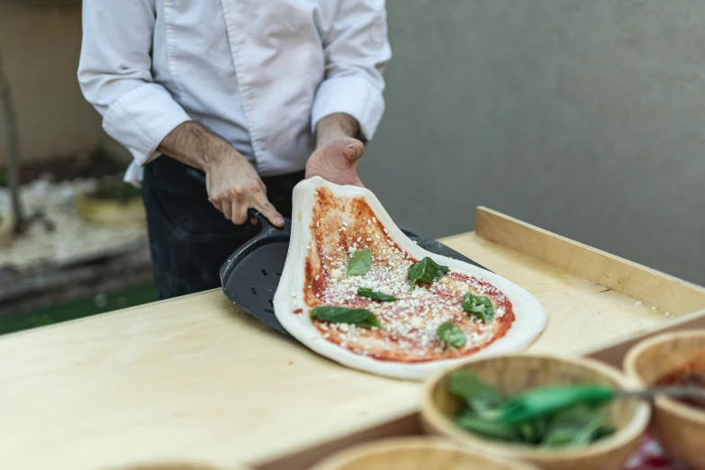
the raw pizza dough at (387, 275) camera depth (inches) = 58
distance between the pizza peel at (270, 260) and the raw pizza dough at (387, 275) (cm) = 15
